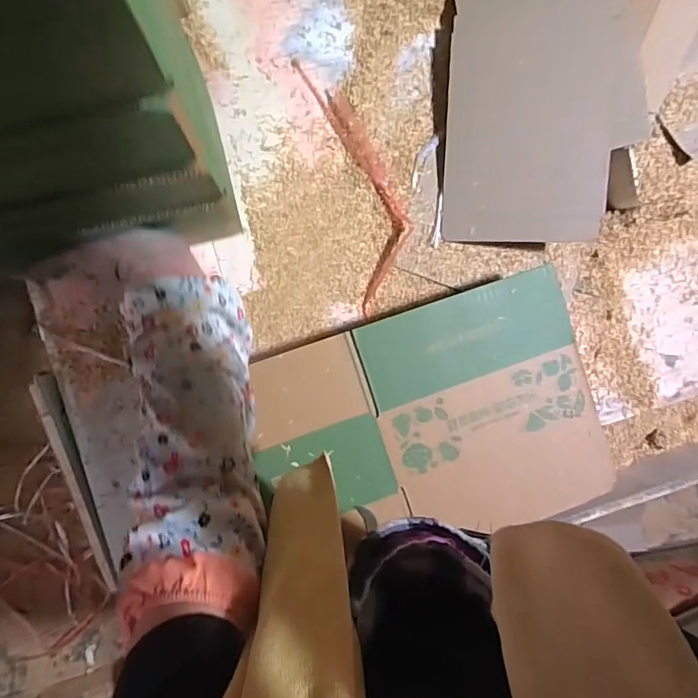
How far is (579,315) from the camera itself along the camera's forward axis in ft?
2.16

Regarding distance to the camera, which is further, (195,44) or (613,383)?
(613,383)

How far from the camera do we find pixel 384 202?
0.61 meters

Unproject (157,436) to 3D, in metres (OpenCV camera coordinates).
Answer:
(-0.143, 0.066, 0.368)

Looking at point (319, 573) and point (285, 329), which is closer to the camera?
point (319, 573)

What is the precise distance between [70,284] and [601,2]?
2.240 ft

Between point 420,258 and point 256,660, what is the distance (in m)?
0.48

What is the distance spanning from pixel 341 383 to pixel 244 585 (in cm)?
26.4

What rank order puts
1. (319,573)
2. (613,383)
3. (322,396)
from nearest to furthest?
1. (319,573)
2. (322,396)
3. (613,383)

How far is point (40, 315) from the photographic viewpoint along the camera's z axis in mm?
572

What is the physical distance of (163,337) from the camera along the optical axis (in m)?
0.40

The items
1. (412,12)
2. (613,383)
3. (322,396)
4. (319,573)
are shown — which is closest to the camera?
(319,573)

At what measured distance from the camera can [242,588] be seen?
29.8 centimetres

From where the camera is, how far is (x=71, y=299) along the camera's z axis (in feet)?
1.88

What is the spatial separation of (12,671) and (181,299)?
4.699 feet

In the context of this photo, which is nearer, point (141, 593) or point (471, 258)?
point (141, 593)

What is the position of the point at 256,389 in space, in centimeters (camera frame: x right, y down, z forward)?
(-9.9, 4.4, 52.4)

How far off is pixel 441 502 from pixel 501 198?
0.37 m

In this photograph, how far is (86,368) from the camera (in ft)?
1.92

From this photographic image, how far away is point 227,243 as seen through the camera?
0.60m

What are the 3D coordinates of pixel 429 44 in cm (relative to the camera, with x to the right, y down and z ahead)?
(10.0, -37.9, 61.1)

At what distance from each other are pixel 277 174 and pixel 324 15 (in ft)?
0.65

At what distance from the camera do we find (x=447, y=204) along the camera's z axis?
609mm
